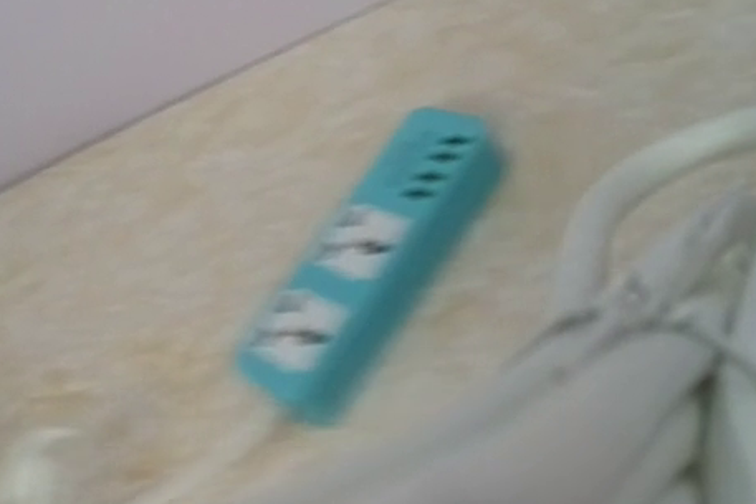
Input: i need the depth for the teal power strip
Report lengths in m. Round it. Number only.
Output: 0.37
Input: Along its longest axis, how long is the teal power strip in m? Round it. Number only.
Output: 0.16
